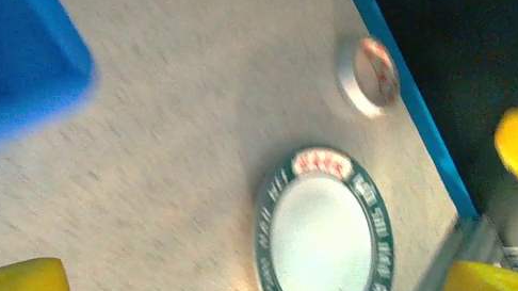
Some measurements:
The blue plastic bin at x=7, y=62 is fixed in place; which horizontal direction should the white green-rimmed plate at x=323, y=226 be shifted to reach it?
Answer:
Left.
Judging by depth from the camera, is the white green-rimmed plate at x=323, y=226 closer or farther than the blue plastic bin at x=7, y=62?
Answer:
Farther.
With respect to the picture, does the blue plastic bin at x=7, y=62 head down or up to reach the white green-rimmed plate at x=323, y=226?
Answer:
Down.
